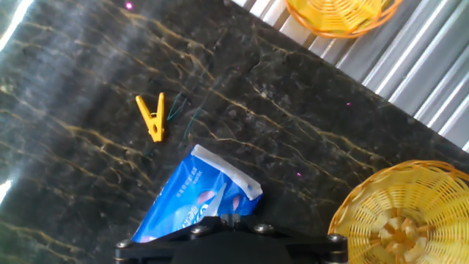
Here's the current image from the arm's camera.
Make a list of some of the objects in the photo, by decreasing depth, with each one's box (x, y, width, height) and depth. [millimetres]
1. yellow wicker basket: [329, 161, 140, 103], 412 mm
2. yellow clothespin: [136, 92, 28, 50], 378 mm
3. blue plastic packet: [133, 145, 129, 98], 360 mm

